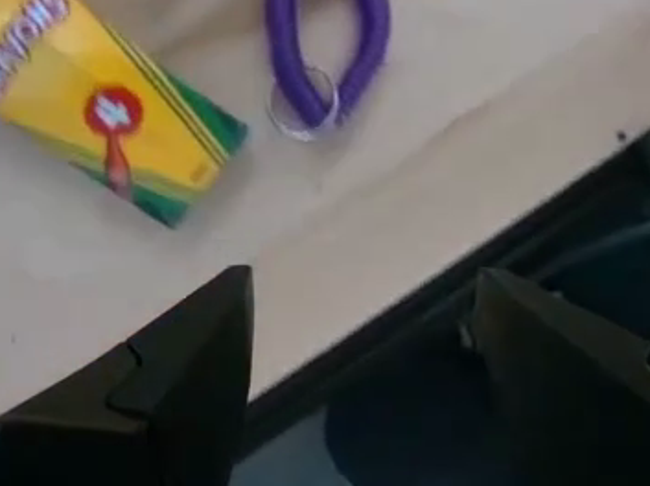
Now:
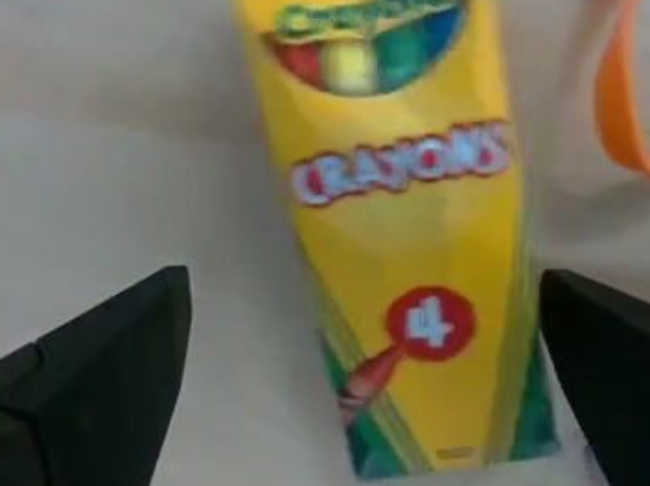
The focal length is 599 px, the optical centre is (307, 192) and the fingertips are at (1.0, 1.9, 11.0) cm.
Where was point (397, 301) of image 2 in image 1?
[85, 112]
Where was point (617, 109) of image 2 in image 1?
out of view
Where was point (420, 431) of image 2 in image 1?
[170, 173]
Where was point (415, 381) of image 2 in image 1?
[139, 148]
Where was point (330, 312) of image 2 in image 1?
[60, 145]
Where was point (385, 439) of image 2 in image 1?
[158, 193]
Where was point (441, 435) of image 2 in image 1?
[182, 167]
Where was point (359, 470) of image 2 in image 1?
[167, 223]
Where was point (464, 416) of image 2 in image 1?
[183, 147]
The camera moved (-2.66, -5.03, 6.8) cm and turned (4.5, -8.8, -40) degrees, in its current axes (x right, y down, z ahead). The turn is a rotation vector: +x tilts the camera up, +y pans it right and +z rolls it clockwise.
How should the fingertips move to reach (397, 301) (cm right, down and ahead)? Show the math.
In image 1: (85, 112)
Lens distortion: small
With the camera's turn undone = (85, 112) rotated by (-4.5, 8.8, 40) degrees = (262, 70)
Parallax in y = 70 - 301 = -231 px
Pixels from centre = 70 - 192 = -122 px
Depth = (focal length * move down - pixels from centre * move ahead) / parallax = (599 * (-5.03) - (-122) * 6.8) / (-231) = (-3012.97 - (-829.6)) / (-231) = -2183.37 / (-231) = 9.5 cm
Right of the camera = (x - centre x) * depth / focal length = (397 - 307) * 9.5 / 599 = 1.4 cm
Down from the camera = (y - centre y) * depth / focal length = (301 - 192) * 9.5 / 599 = 1.7 cm
Offset = (right, down, depth) - fingertips = (1.4, 1.7, 9.5) - (1.0, 1.9, 11.0) = (0.4, -0.2, -1.5) cm
Would closing now pinch that exact spot? yes
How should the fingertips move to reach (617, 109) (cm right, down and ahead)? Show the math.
In image 1: out of view, so can't triangulate
Depth by eye ~ 9.3 cm
Right of the camera = (x - centre x) * depth / focal length = (617 - 307) * 9.3 / 599 = 4.8 cm
Down from the camera = (y - centre y) * depth / focal length = (109 - 192) * 9.3 / 599 = -1.3 cm
Offset = (right, down, depth) - fingertips = (4.8, -1.3, 9.3) - (1.0, 1.9, 11.0) = (3.8, -3.2, -1.7) cm
Would closing now pinch that exact spot? no
